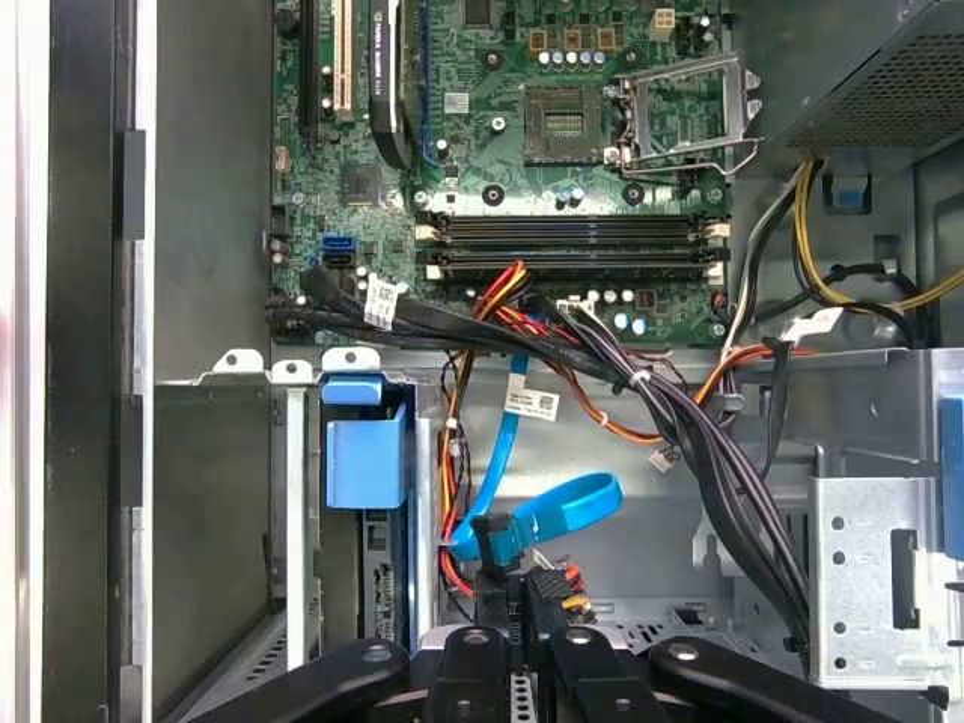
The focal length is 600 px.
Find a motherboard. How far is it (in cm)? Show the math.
Pixel: (573, 151)
Endpoints: (275, 156), (727, 176)
Apparent span = √((727 − 275)² + (176 − 156)²) = 452 px
Real span ≈ 24.3 cm
Distance = focal length × real span ÷ apparent span = 600 × 24.3 ÷ 452 = 32.3 cm
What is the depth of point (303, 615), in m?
0.180
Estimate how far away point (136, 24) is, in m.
0.172
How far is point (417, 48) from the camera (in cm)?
29.4
